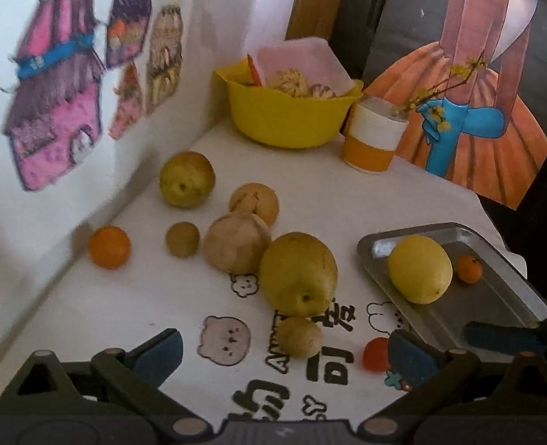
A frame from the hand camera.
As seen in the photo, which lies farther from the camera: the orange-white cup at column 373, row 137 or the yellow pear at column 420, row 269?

The orange-white cup.

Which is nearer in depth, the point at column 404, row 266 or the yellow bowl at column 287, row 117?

The point at column 404, row 266.

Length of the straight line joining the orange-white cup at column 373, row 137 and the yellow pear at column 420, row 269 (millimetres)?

255 mm.

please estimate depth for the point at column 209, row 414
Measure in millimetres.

152 mm.

